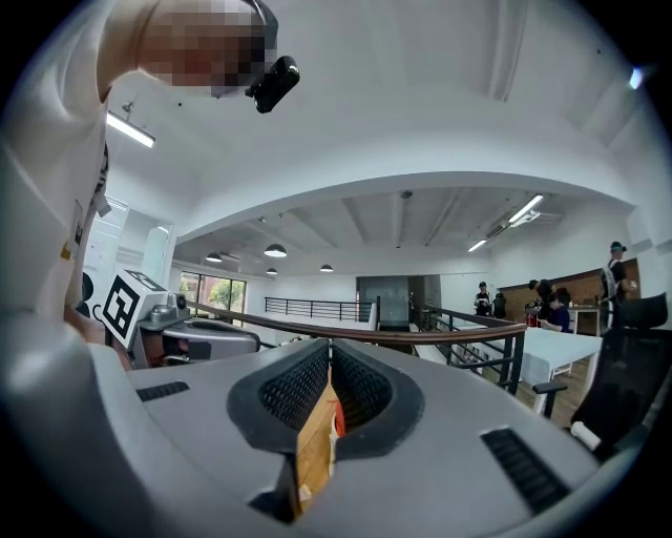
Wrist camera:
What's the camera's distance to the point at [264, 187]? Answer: 1.666 metres
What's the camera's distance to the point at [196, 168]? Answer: 2.397 metres
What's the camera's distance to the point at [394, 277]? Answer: 7.093 metres
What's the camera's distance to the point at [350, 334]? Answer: 1.071 metres
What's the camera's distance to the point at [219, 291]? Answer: 6.615 metres
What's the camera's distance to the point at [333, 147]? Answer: 1.452 metres
